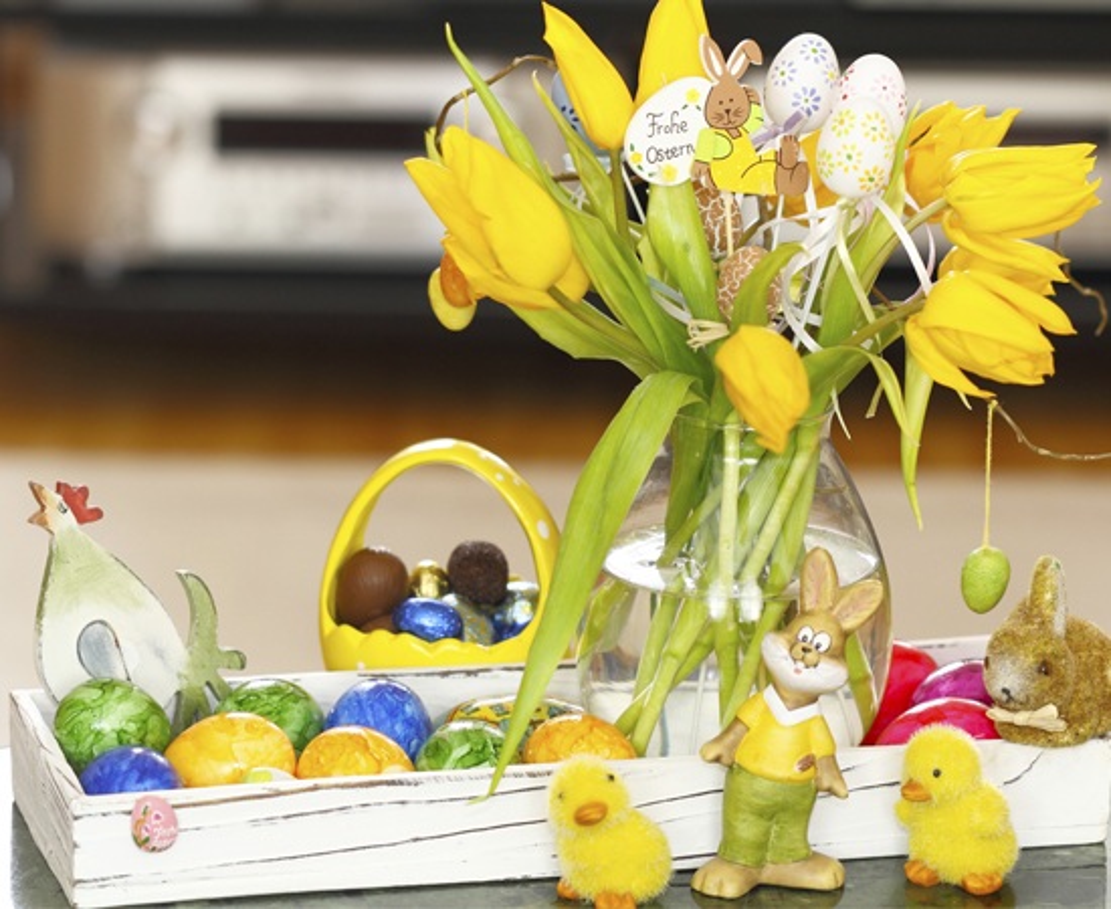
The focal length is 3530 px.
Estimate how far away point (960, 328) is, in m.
1.44
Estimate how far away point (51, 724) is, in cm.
157.1
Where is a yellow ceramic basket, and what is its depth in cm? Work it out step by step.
Position in the image: (354, 540)
Edges: (344, 667), (512, 469)
Apparent size = sqrt((512 - 344)^2 + (667 - 469)^2) = 260 px
True size: about 13.2 cm
Depth = focal length * true size / apparent size = 3530 * 13.2 / 260 = 179.2 cm
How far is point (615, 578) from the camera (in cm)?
155.3
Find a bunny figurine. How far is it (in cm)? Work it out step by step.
Position in the image: (788, 746)
Edges: (740, 895), (829, 556)
Apparent size = sqrt((829 - 740)^2 + (895 - 556)^2) = 350 px
True size: about 14.5 cm
Depth = focal length * true size / apparent size = 3530 * 14.5 / 350 = 146.2 cm
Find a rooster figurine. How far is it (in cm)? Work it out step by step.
Position in the image: (120, 619)
Edges: (31, 483), (209, 712)
Apparent size = sqrt((209 - 31)^2 + (712 - 483)^2) = 290 px
True size: about 12.9 cm
Depth = focal length * true size / apparent size = 3530 * 12.9 / 290 = 157.0 cm
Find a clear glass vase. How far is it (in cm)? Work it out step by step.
Position in the image: (726, 582)
Edges: (629, 732), (827, 417)
Apparent size = sqrt((827 - 629)^2 + (732 - 417)^2) = 372 px
True size: about 16.2 cm
Depth = focal length * true size / apparent size = 3530 * 16.2 / 372 = 153.7 cm
